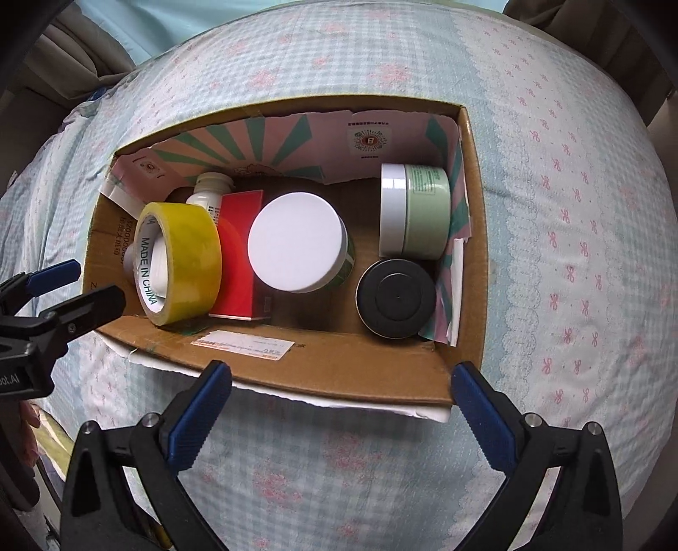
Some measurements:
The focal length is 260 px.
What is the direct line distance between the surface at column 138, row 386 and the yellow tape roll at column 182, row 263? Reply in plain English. The distance of the surface at column 138, row 386 from the yellow tape roll at column 182, row 263 is about 22.8 cm.
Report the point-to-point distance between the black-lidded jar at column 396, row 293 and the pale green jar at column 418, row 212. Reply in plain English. Measured in 3D, the distance from the black-lidded jar at column 396, row 293 to the pale green jar at column 418, row 212 is 5.2 cm.
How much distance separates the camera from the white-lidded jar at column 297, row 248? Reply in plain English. From the look of it, the white-lidded jar at column 297, row 248 is 16.5 cm from the camera.
